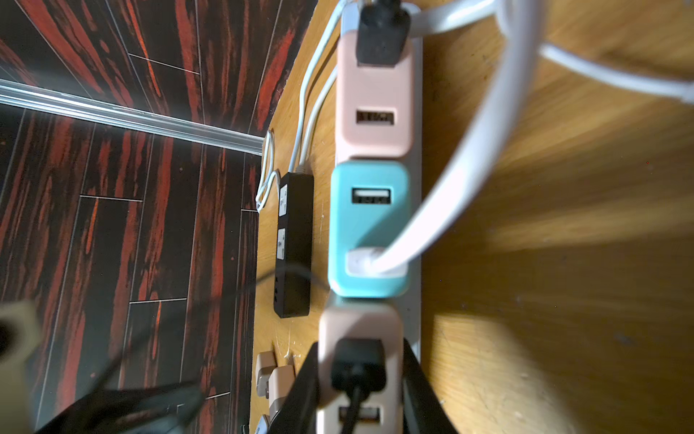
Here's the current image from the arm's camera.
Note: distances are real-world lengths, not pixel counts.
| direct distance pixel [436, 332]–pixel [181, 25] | 537 millimeters |
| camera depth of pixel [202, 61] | 460 millimeters |
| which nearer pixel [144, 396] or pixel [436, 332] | pixel [436, 332] |
